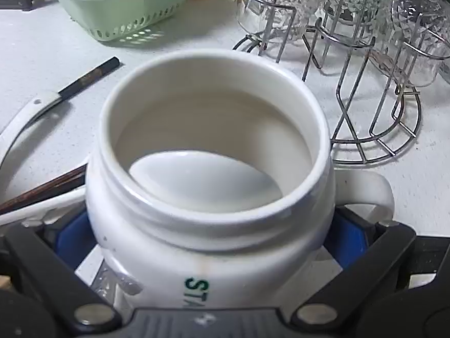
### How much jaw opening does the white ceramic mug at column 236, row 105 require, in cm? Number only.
7

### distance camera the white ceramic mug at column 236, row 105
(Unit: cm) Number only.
12

